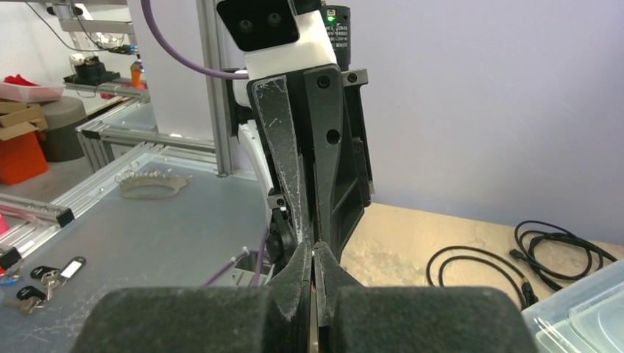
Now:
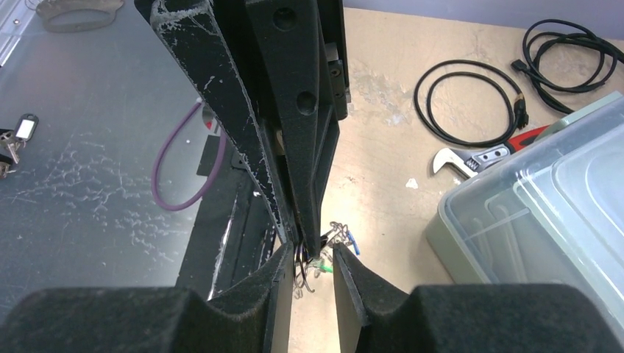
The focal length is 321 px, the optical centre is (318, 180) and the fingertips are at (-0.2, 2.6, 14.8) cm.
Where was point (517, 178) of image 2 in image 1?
[540, 326]
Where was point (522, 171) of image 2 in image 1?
[542, 320]
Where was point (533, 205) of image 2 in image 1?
[561, 351]
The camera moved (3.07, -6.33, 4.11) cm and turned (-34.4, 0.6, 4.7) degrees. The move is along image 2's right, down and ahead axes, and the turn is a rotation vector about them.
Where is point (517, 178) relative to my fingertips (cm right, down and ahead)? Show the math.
In image 1: (540, 326)
Lens distortion: small
Corrected for the turn = (540, 326) rotated by (34.4, -0.6, -4.7) degrees = (524, 107)
Parallax in y = 107 - 178 = -71 px
Pixels from centre = 107 - 180 = -73 px
Depth = (focal length · move down - pixels from centre · move ahead) / parallax = (321 · (-6.33) - (-73) · 4.11) / (-71) = (-2031.93 - (-300.03)) / (-71) = -1731.9 / (-71) = 24.4 cm
Right of the camera ≈ 15.4 cm
Down from the camera ≈ -0.2 cm
Offset = (right, down, depth) - fingertips = (15.4, -0.2, 24.4) - (-0.2, 2.6, 14.8) = (15.6, -2.8, 9.6) cm
Between the fingers? no
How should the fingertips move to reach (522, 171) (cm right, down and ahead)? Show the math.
In image 1: (542, 320)
Lens distortion: small
Corrected for the turn = (542, 320) rotated by (34.4, -0.6, -4.7) degrees = (528, 101)
Parallax in y = 101 - 171 = -70 px
Pixels from centre = 101 - 180 = -79 px
Depth = (focal length · move down - pixels from centre · move ahead) / parallax = (321 · (-6.33) - (-79) · 4.11) / (-70) = (-2031.93 - (-324.69)) / (-70) = -1707.24 / (-70) = 24.4 cm
Right of the camera ≈ 15.8 cm
Down from the camera ≈ -0.7 cm
Offset = (right, down, depth) - fingertips = (15.8, -0.7, 24.4) - (-0.2, 2.6, 14.8) = (16.0, -3.3, 9.6) cm
Between the fingers? no
